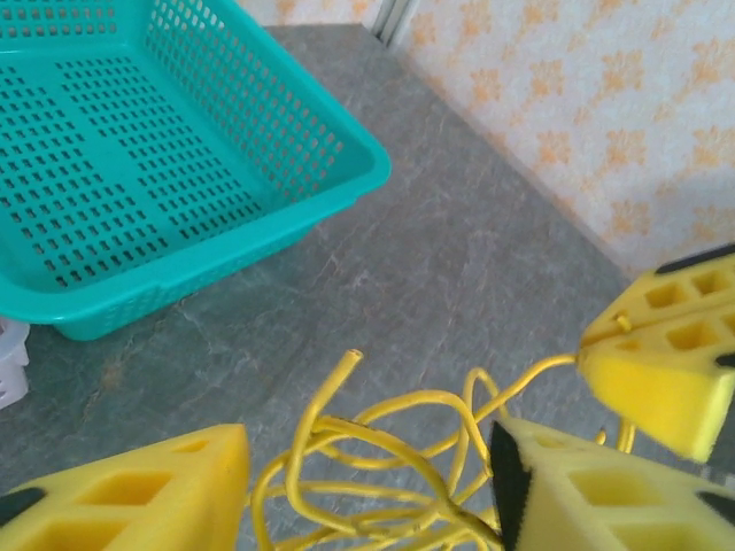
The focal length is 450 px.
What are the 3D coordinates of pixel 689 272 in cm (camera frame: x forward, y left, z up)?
(14.1, -10.3, 0.1)

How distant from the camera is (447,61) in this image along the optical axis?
71.2 cm

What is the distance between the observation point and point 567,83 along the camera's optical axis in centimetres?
60.3

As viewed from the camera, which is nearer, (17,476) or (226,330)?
(17,476)

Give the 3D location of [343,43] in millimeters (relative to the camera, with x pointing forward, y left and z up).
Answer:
(650, 26, 338)

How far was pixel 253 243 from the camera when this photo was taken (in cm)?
24.6

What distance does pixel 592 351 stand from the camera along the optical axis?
5.40 inches

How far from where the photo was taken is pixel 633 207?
0.602 meters

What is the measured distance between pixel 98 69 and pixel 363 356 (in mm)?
361

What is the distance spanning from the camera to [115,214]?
0.337 meters

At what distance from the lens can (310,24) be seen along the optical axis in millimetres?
643

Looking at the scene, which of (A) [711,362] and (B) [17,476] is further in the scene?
(B) [17,476]

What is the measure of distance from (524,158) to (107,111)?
55.3cm

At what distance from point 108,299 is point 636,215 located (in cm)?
63.5

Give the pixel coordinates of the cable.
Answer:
(391, 441)

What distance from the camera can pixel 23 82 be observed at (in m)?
0.377

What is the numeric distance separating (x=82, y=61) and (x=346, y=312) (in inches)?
13.38
